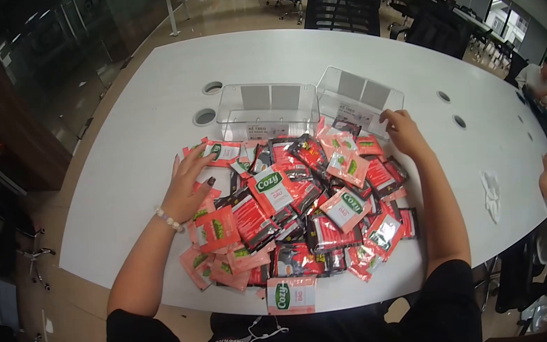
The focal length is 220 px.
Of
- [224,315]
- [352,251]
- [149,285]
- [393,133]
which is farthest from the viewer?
[224,315]

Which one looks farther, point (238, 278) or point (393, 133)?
point (393, 133)

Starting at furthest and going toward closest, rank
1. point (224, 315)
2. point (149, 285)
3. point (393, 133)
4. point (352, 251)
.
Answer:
point (224, 315), point (393, 133), point (352, 251), point (149, 285)

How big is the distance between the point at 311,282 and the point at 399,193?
24.7cm

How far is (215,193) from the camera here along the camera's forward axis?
1.311ft

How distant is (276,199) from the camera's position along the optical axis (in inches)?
13.90

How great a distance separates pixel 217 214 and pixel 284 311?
0.655 ft

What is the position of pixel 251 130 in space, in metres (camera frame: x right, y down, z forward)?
(-0.044, -0.081, 0.430)

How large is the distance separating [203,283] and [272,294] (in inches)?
4.63

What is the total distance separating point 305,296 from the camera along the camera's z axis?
297 mm

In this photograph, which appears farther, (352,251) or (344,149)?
(344,149)

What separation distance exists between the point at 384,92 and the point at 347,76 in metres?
0.105

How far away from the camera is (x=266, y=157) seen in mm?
401

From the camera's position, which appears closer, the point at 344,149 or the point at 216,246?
the point at 216,246

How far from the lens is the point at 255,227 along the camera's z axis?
0.335 meters

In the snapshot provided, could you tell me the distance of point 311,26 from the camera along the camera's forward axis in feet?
3.082

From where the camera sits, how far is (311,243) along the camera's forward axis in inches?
12.79

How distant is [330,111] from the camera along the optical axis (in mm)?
501

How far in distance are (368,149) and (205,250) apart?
14.72 inches

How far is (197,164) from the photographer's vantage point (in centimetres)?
34.8

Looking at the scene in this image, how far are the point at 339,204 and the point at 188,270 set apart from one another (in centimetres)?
28.6

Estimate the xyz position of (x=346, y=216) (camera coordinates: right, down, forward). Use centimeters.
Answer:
(12.0, 7.6, 33.6)

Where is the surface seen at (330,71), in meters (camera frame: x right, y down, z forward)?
(0.146, -0.255, 0.494)
